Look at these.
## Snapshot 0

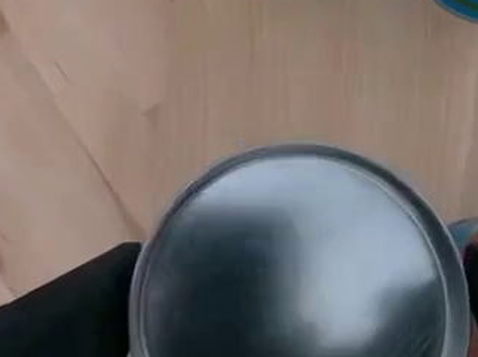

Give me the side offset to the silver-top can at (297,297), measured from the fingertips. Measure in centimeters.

0.5 cm left.

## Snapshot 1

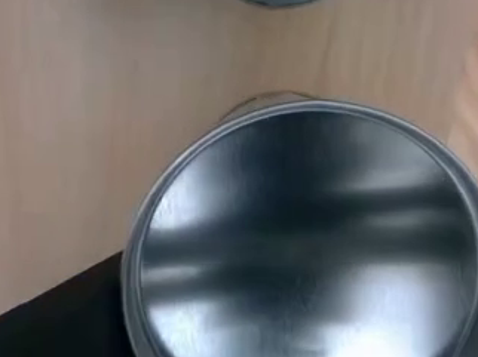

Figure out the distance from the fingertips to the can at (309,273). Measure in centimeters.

2.6 cm.

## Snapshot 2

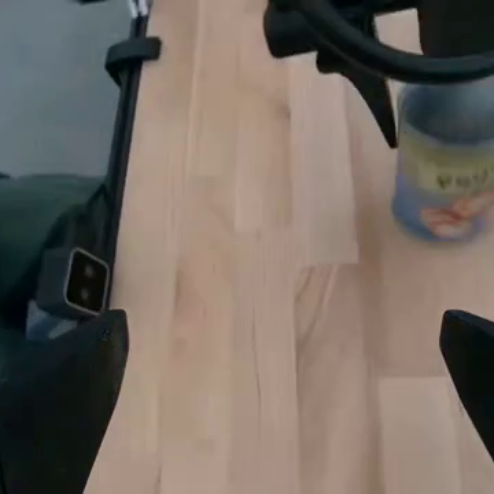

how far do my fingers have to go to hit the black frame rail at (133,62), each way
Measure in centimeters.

13.1 cm left, 7.6 cm up, 39.9 cm forward.

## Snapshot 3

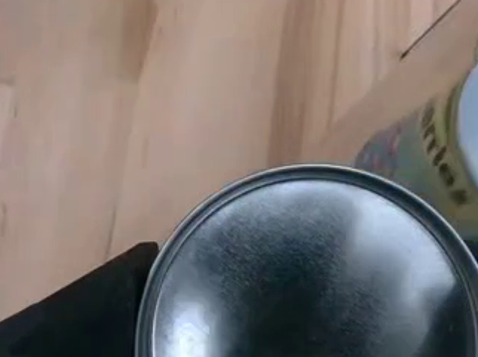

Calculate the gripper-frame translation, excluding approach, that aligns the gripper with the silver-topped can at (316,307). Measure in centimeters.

0.0 cm right, 0.7 cm down.

